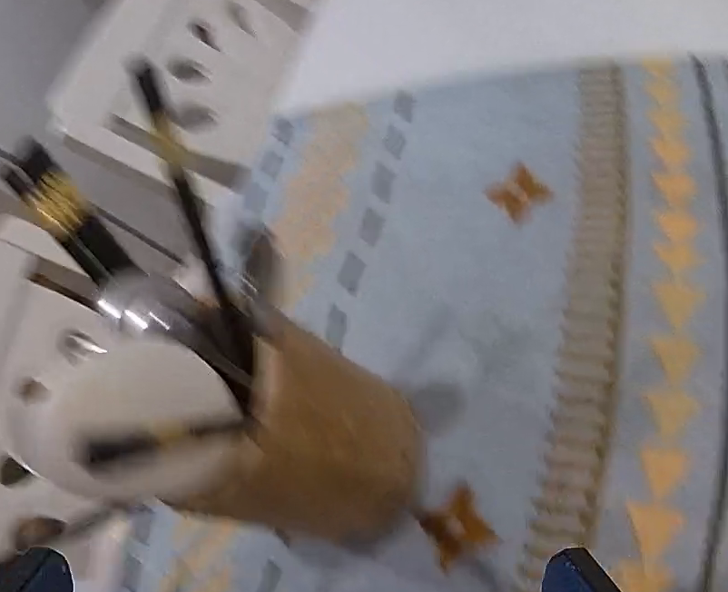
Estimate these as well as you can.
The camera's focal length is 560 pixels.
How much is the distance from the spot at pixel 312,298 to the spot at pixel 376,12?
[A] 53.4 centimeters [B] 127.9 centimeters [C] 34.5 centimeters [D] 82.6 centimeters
C
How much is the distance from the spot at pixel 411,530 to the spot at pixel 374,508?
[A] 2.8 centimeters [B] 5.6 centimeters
A
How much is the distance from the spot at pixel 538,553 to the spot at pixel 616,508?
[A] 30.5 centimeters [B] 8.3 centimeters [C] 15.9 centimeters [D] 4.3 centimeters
D
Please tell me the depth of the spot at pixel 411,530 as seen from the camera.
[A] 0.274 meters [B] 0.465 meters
A
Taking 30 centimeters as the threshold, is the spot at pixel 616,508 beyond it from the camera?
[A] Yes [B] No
B
